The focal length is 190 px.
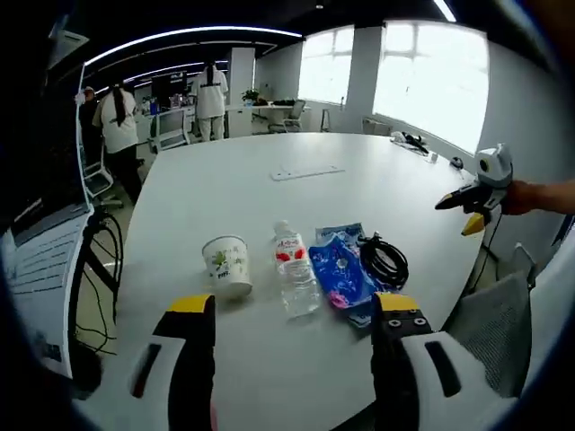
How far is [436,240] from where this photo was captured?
39.7cm

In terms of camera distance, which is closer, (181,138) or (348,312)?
(348,312)

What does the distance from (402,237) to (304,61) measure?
4.81 meters

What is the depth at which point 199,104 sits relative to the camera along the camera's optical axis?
6.858 feet

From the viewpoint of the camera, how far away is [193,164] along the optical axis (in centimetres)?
65.4

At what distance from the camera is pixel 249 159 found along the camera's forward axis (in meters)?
0.71

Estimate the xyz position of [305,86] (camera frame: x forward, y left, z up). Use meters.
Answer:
(3.719, -0.293, 2.982)

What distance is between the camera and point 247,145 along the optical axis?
0.86 meters

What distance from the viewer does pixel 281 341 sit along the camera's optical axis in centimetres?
21.1

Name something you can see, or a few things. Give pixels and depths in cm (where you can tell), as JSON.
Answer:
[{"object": "paper cup", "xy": [226, 264], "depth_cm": 24.1}, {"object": "blue packet", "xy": [340, 270], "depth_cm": 29.3}, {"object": "coiled black cable", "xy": [385, 260]}, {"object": "large white table", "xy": [234, 179], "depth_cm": 56.7}, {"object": "flat pale strip", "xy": [307, 172], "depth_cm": 63.8}, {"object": "water bottle", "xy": [294, 274]}]

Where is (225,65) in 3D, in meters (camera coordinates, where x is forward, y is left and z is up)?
(4.471, 2.198, 4.851)

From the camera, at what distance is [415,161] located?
1.01 m

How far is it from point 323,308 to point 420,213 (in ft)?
1.49

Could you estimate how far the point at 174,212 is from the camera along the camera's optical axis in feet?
1.35

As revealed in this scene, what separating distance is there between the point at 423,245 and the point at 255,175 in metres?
0.53

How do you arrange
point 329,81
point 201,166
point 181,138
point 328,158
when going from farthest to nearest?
1. point 329,81
2. point 181,138
3. point 328,158
4. point 201,166

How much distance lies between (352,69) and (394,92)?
96.0 cm

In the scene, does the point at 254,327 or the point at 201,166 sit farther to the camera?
the point at 201,166
